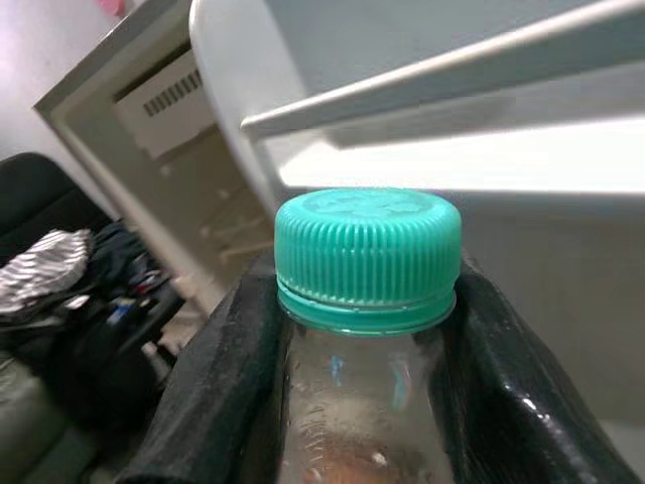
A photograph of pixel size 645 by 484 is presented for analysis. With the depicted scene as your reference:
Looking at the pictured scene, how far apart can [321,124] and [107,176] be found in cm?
52.4

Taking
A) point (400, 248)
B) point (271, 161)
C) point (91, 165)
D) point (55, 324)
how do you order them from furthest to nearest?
point (55, 324) → point (91, 165) → point (271, 161) → point (400, 248)

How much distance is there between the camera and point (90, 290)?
1.146m

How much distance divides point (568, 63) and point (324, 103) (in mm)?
110

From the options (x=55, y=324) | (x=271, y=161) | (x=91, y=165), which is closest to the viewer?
(x=271, y=161)

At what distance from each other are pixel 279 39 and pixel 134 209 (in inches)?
18.72

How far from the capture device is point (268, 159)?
0.884 ft

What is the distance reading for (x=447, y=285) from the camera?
67 millimetres

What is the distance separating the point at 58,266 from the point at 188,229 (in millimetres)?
715

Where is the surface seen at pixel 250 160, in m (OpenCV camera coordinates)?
(-0.045, -0.051, 0.270)

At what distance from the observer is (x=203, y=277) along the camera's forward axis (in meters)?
0.730

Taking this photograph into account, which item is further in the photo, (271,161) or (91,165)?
(91,165)

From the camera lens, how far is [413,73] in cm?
13.5

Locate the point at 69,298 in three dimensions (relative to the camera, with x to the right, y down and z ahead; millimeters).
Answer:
(-685, 168, 1116)

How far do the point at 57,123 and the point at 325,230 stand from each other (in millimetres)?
651

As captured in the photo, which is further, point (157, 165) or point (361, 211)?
point (157, 165)

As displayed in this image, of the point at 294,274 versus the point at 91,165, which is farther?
the point at 91,165

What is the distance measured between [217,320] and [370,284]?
0.026m

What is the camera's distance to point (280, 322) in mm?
67

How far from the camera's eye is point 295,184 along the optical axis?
10.25 inches

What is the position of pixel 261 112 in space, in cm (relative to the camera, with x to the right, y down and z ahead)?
(-3.7, -8.2, 26.6)

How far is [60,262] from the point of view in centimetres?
120.4

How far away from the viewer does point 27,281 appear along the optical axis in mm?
1147
